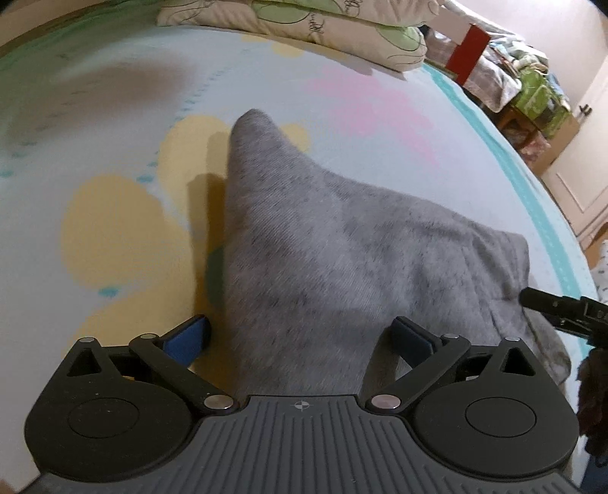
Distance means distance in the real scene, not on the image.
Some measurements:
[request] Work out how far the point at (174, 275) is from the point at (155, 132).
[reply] 5.7 inches.
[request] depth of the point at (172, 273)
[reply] 5.6 inches.
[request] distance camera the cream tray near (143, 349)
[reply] Not found.
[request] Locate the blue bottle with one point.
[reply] No blue bottle visible.
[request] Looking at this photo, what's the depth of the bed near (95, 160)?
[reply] 6.7 inches.
